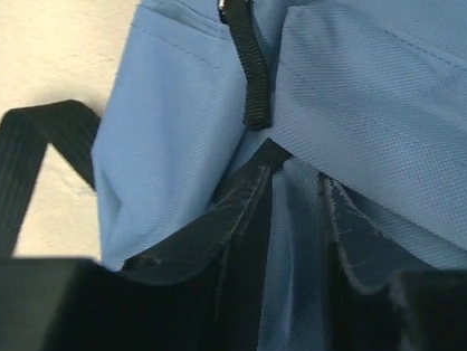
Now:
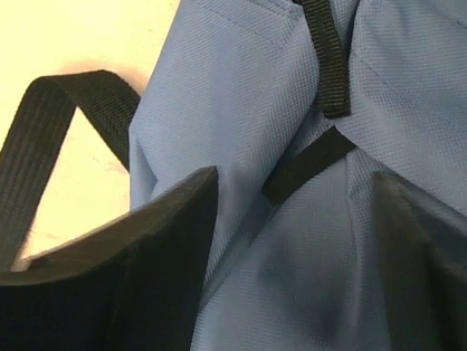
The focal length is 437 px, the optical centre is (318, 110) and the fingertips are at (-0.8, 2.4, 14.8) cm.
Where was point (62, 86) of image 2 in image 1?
[32, 117]
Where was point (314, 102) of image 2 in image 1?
[244, 116]
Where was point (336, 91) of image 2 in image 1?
[259, 104]
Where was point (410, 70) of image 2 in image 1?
[338, 76]
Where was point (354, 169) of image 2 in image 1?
[291, 175]
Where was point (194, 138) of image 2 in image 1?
[149, 158]
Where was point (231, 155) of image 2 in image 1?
[182, 173]
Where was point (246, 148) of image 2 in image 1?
[194, 165]
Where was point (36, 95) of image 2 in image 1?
[9, 128]
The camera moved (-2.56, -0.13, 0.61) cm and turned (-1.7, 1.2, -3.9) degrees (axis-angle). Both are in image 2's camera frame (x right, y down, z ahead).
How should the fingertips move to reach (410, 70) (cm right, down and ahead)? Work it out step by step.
In image 1: (338, 76)
Lens distortion: small
Corrected for the turn = (338, 76) rotated by (1.7, -1.2, 3.9) degrees = (332, 64)
Disparity in x = 332 - 410 = -78 px
Pixels from centre = 332 - 318 = 14 px
Depth = (focal length · move right - pixels from centre · move ahead) / disparity = (437 · (-2.56) - 14 · 0.61) / (-78) = (-1118.72 - 8.54) / (-78) = -1127.26 / (-78) = 14.5 cm
Right of the camera = (x - centre x) · depth / focal length = (410 - 318) · 14.5 / 437 = 3.1 cm
Down from the camera = (y - centre y) · depth / focal length = (70 - 110) · 14.5 / 437 = -1.3 cm
Offset = (right, down, depth) - fingertips = (3.1, -1.3, 14.5) - (-0.8, 2.4, 14.8) = (3.9, -3.7, -0.3) cm
Is that point where the fingertips would close? no
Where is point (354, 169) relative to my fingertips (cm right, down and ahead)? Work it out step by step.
In image 1: (291, 175)
Lens distortion: small
Corrected for the turn = (291, 175) rotated by (1.7, -1.2, 3.9) degrees = (278, 160)
Disparity in x = 278 - 354 = -76 px
Pixels from centre = 278 - 318 = -40 px
Depth = (focal length · move right - pixels from centre · move ahead) / disparity = (437 · (-2.56) - (-40) · 0.61) / (-76) = (-1118.72 - (-24.4)) / (-76) = -1094.32 / (-76) = 14.4 cm
Right of the camera = (x - centre x) · depth / focal length = (354 - 318) · 14.4 / 437 = 1.2 cm
Down from the camera = (y - centre y) · depth / focal length = (169 - 110) · 14.4 / 437 = 1.9 cm
Offset = (right, down, depth) - fingertips = (1.2, 1.9, 14.4) - (-0.8, 2.4, 14.8) = (2.0, -0.5, -0.4) cm
Is that point where the fingertips would close? yes
